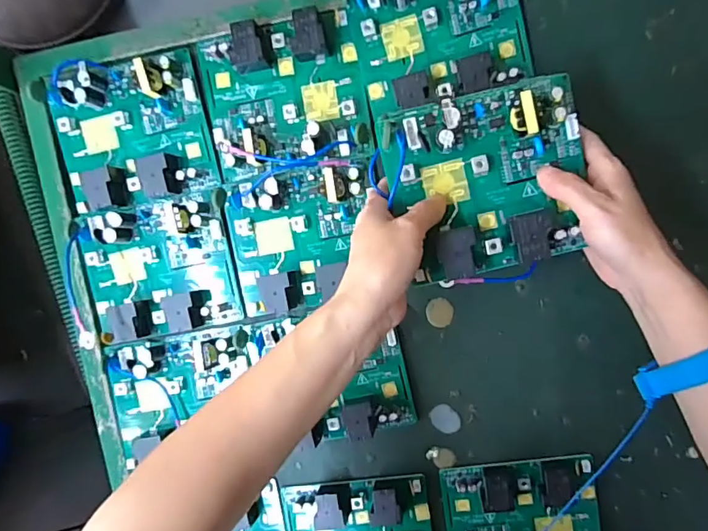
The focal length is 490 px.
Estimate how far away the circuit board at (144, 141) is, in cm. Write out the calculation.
Endpoints: (88, 60), (126, 214)
Physical size ≈ 13.4 cm
Apparent size = √((126 − 88)² + (214 − 60)²) = 159 px
Depth = focal length × physical size ÷ apparent size = 490 × 13.4 ÷ 159 = 41.3 cm
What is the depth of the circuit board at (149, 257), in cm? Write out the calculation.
Endpoints: (87, 285), (230, 254)
Physical size ≈ 12.8 cm
Apparent size = √((230 − 87)² + (285 − 254)²) = 146 px
Depth = focal length × physical size ÷ apparent size = 490 × 12.8 ÷ 146 = 43.0 cm
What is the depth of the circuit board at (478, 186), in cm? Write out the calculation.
Endpoints: (393, 204), (584, 159)
Physical size ≈ 13.0 cm
Apparent size = √((584 − 393)² + (204 − 159)²) = 196 px
Depth = focal length × physical size ÷ apparent size = 490 × 13.0 ÷ 196 = 32.5 cm
